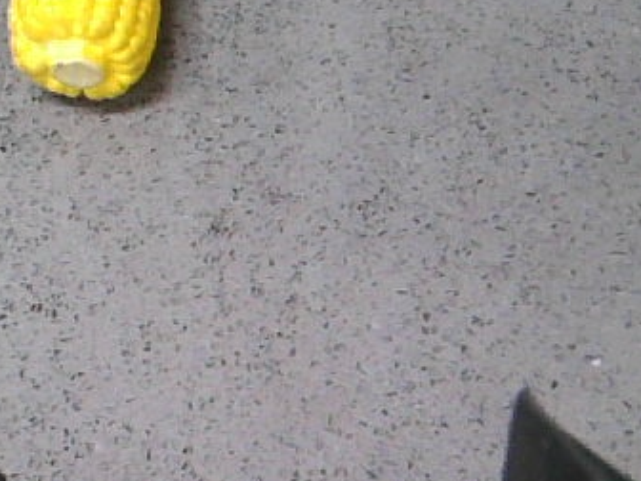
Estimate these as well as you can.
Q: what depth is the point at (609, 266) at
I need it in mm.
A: 310 millimeters
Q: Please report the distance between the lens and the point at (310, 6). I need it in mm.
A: 369 millimeters
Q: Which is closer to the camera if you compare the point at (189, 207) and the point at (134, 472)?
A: the point at (134, 472)
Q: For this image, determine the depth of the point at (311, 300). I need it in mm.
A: 296 millimeters
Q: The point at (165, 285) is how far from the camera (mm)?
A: 296 millimeters
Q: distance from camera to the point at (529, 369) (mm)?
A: 288 millimeters
